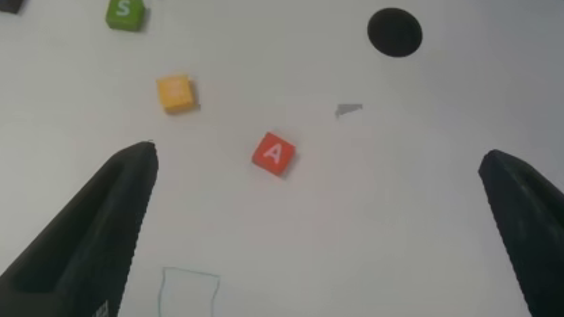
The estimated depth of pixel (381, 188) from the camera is 42 cm.
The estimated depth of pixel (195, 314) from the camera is 37 cm.
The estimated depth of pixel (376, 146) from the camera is 43 cm.
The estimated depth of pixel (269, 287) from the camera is 39 cm.
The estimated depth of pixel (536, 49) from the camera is 48 cm.
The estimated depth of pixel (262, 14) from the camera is 46 cm.
